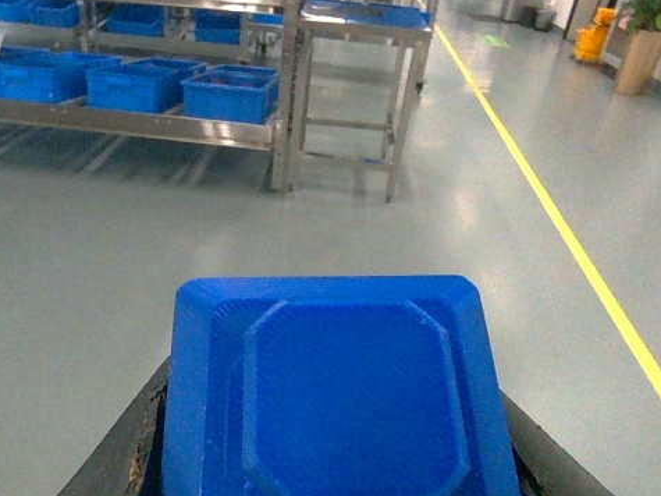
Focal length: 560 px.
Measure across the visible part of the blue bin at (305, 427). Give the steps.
Actual size ≈ 4.4 cm
Edge pixels: (164, 427), (505, 427)
Size in the image = 505 - 164 = 341 px
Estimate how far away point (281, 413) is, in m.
0.07
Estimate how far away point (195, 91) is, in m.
2.27
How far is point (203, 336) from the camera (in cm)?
7.4
